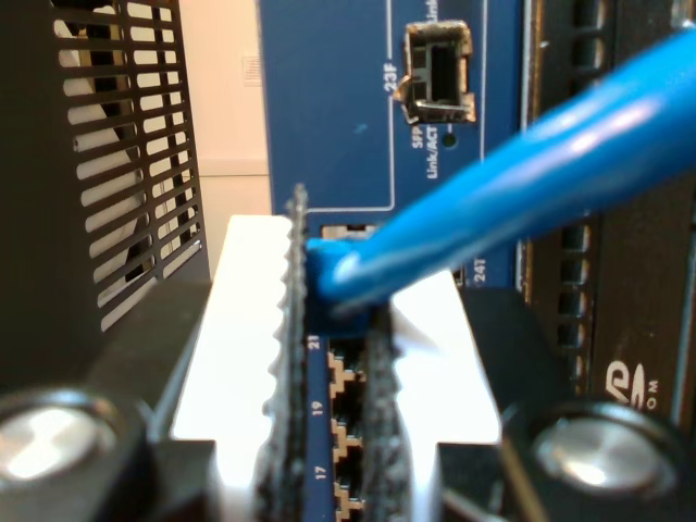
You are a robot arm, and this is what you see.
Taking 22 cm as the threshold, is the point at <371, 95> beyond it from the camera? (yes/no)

No

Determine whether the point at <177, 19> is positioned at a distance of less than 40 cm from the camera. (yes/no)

No

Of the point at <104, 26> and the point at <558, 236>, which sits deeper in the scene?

point at <104, 26>

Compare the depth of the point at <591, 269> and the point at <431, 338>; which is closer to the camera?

point at <431, 338>

